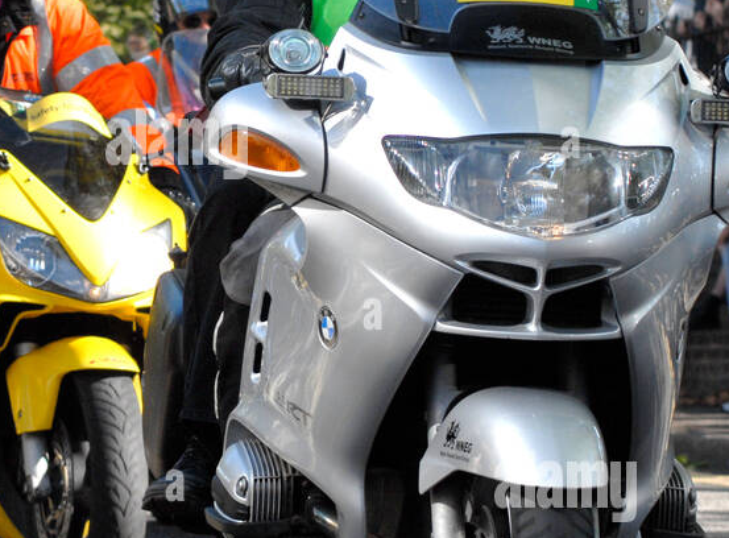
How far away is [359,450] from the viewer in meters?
4.59

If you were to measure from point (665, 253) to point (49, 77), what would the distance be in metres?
3.61

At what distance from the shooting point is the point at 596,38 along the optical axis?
4.60 meters

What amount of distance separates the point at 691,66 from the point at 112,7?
85.3 feet

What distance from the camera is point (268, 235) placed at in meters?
5.01

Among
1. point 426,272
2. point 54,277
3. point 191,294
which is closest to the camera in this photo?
point 426,272

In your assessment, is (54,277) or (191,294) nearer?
(191,294)

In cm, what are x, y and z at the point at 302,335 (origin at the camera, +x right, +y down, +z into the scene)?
(-11, 12, 473)

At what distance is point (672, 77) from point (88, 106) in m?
2.76

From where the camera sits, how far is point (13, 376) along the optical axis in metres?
6.98

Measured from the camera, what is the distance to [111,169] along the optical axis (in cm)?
705

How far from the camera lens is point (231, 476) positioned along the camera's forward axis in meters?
4.90

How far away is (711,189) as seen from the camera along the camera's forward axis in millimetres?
4583

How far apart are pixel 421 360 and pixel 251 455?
48 cm

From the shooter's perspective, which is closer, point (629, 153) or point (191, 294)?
point (629, 153)

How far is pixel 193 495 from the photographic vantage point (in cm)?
543

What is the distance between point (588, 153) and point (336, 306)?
52 centimetres

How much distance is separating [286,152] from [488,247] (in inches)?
16.7

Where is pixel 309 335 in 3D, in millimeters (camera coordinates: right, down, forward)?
(-99, 118, 4700)

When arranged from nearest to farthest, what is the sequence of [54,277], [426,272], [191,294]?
[426,272], [191,294], [54,277]

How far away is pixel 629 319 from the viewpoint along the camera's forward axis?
4440mm

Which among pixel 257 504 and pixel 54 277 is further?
pixel 54 277

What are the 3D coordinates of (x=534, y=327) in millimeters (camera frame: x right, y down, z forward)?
(279, 96, 4374)
